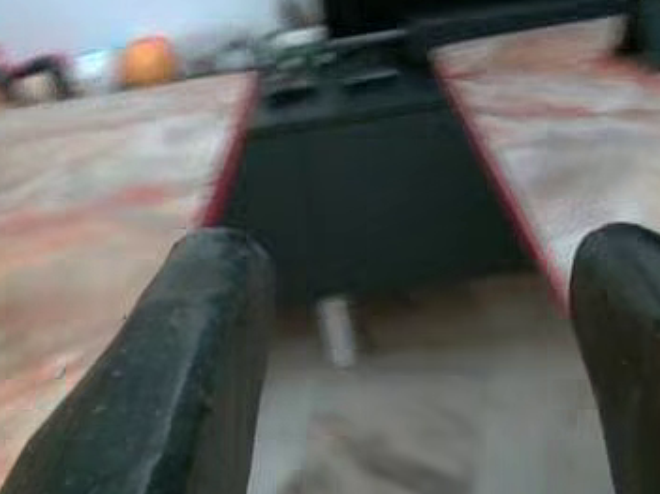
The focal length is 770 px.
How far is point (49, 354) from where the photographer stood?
0.390 metres

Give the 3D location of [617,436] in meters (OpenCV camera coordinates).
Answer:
(0.034, 0.022, 0.087)

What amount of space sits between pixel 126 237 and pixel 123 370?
0.455m

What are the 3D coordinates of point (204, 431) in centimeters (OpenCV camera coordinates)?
(-1.0, 1.5, 6.2)

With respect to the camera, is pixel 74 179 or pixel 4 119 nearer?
pixel 74 179

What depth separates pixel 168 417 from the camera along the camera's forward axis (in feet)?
0.201

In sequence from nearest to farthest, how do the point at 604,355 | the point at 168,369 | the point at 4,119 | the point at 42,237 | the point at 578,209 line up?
the point at 168,369, the point at 604,355, the point at 578,209, the point at 42,237, the point at 4,119

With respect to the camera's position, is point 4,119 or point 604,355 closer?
point 604,355

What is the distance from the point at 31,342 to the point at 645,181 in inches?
14.13

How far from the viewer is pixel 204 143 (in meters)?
0.662

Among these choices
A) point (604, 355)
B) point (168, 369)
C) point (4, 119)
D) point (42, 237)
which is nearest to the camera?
point (168, 369)

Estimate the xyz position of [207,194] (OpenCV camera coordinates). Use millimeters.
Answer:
(-88, -39, 550)

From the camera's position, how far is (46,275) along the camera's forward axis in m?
0.475

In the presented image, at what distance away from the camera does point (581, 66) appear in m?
0.683

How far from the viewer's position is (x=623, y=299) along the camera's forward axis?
3.27 inches

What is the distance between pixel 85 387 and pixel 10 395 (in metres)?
0.328

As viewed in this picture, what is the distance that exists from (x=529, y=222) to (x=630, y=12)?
0.313 meters

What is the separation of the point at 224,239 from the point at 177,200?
0.465 m

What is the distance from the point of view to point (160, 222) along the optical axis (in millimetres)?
519

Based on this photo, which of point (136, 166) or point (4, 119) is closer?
point (136, 166)

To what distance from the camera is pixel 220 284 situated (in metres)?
0.081

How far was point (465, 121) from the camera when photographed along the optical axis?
2.001 feet

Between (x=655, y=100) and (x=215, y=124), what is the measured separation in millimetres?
389
